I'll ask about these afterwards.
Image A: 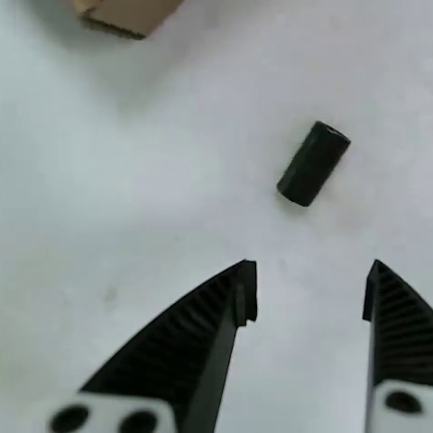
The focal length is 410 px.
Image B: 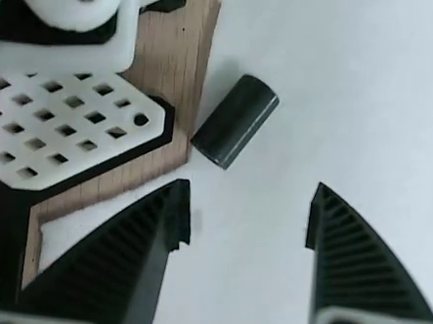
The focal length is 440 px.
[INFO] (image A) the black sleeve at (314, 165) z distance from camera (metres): 0.177
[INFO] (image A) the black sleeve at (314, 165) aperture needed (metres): 0.018
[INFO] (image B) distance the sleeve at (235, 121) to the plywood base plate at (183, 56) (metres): 0.037
